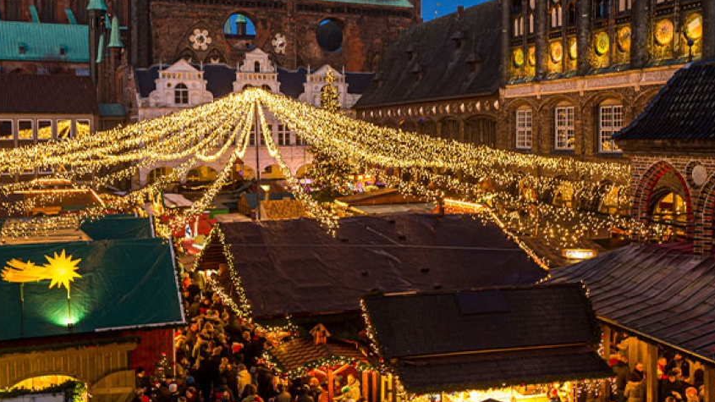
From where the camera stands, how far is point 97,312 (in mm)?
13781

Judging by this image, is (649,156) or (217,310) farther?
(217,310)

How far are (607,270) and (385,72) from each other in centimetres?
4627

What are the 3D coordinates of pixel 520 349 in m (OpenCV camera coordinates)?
(2.72, 2.48, 12.47)

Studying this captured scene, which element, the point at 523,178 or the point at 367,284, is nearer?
the point at 367,284

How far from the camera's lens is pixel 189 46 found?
5925cm

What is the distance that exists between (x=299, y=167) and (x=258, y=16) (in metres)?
15.1

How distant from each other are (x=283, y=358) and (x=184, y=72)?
4498 centimetres

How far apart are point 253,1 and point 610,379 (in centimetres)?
5449

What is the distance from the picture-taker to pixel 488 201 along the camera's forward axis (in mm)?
28450

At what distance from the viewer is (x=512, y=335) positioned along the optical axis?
12.5 meters

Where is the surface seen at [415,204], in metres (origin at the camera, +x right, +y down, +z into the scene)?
(2.68, 0.14, 34.30)

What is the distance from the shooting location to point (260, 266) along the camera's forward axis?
15.3 m

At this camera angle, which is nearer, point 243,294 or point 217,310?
point 243,294

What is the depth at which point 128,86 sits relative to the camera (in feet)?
189

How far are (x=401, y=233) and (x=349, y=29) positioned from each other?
2039 inches

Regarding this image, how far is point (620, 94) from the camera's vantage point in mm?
31789

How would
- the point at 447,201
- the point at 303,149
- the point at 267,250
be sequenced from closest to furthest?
the point at 267,250 → the point at 447,201 → the point at 303,149

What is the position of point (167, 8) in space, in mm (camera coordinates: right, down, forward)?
(-15698, -15975, 58369)

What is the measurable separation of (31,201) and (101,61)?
118ft

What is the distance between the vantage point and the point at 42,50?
2467 inches

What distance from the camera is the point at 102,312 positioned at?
13.8 metres

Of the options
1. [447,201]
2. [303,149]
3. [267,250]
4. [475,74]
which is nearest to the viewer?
[267,250]
